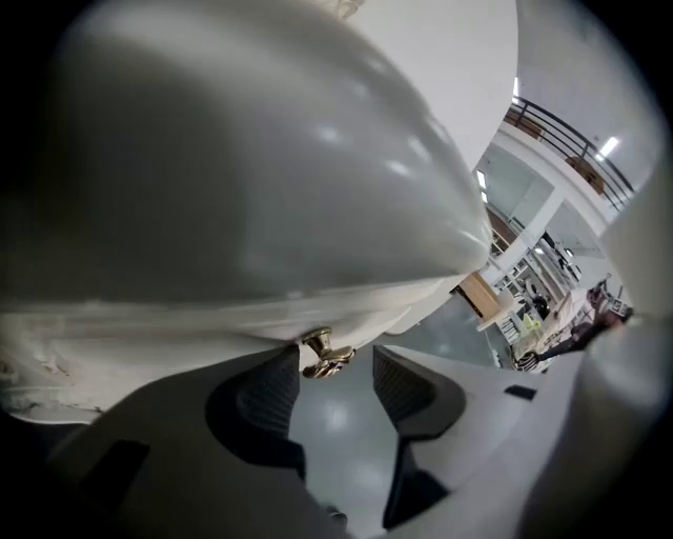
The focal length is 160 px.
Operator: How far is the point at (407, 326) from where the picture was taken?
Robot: The distance between the lens and the point at (407, 326) is 99.6 cm.
